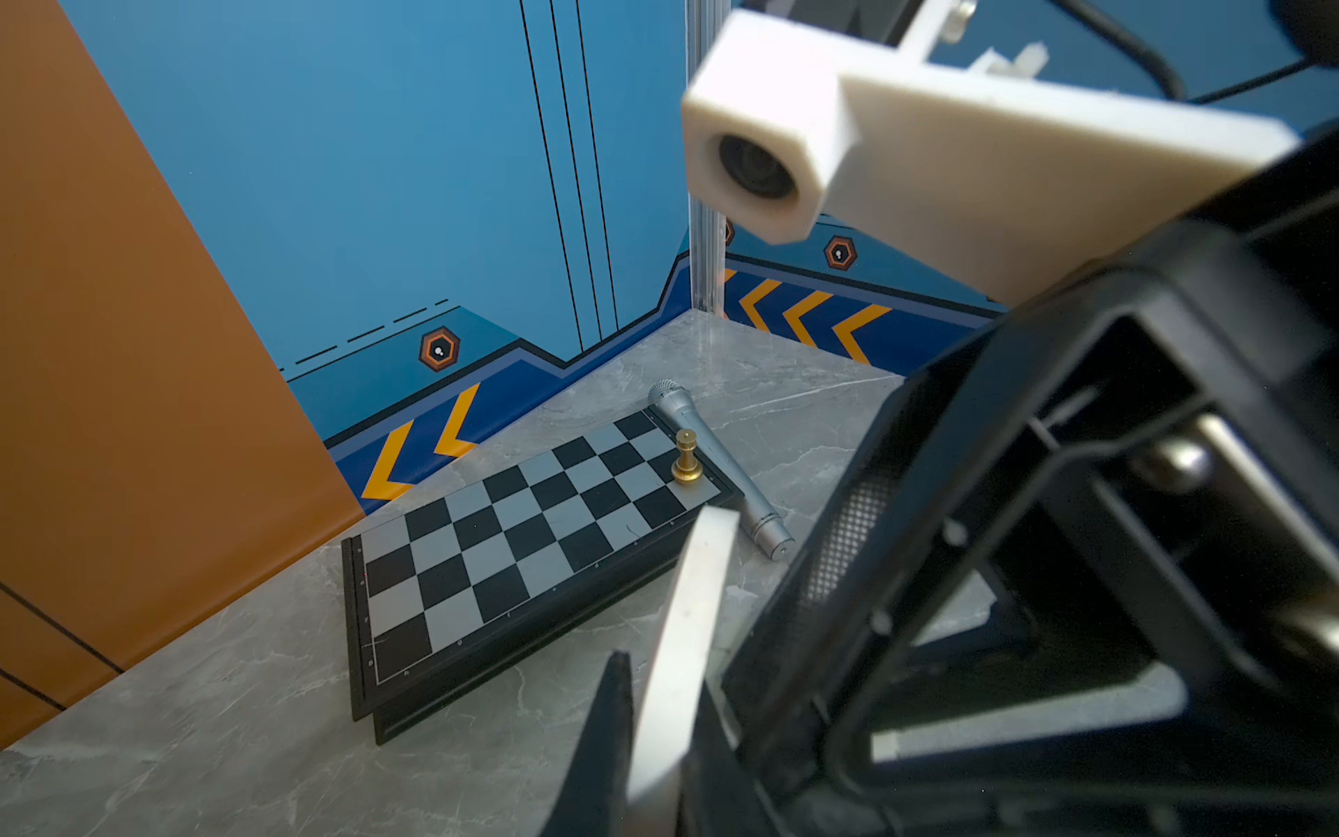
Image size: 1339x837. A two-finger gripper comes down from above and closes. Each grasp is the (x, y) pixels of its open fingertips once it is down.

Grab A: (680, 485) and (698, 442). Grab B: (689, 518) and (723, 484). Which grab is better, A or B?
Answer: A

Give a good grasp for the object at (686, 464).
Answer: [[663, 478], [713, 450]]

